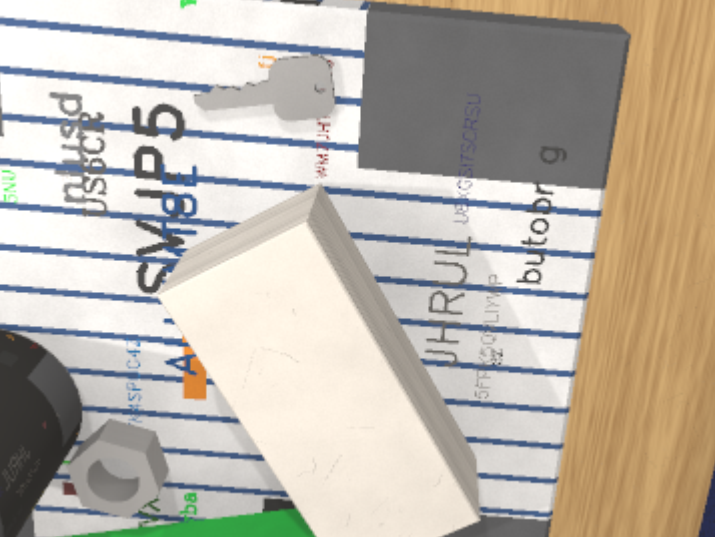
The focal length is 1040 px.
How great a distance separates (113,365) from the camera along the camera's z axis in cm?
41.0

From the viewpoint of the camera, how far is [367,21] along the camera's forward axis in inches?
14.03

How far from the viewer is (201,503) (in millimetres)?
431

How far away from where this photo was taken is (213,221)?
0.386 m

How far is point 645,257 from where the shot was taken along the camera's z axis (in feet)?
3.324

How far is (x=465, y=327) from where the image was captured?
1.293ft

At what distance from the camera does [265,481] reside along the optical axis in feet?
1.394

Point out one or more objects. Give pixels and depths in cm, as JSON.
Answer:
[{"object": "nut", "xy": [109, 485], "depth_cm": 42.1}, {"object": "block", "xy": [325, 381], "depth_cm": 35.5}, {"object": "key", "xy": [281, 91], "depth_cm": 36.3}]

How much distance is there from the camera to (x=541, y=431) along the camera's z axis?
408mm
